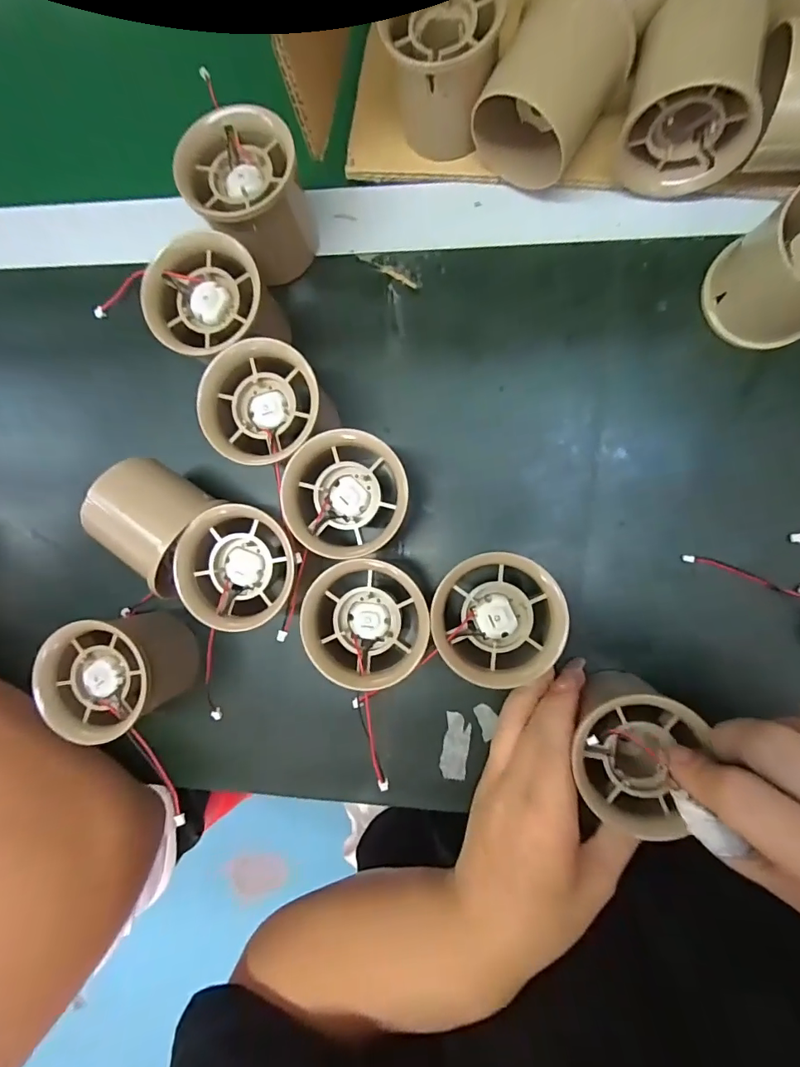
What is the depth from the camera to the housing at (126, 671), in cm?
23.1
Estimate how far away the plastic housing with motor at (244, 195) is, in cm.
23.2
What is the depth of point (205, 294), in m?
0.21
